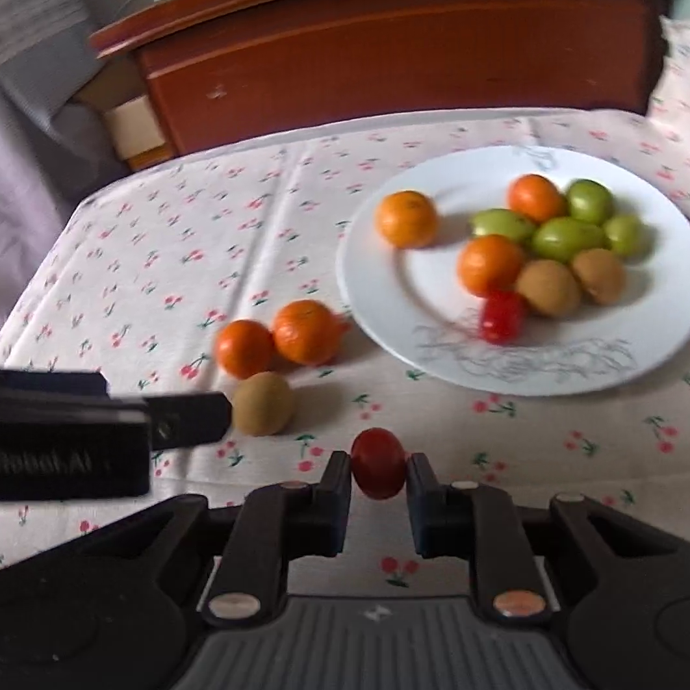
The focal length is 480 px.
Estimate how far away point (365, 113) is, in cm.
37.7
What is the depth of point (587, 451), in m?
0.18
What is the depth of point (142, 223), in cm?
36.9
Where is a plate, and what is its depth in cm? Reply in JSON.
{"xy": [662, 303], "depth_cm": 20.7}
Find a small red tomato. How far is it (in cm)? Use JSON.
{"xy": [377, 457], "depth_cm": 14.1}
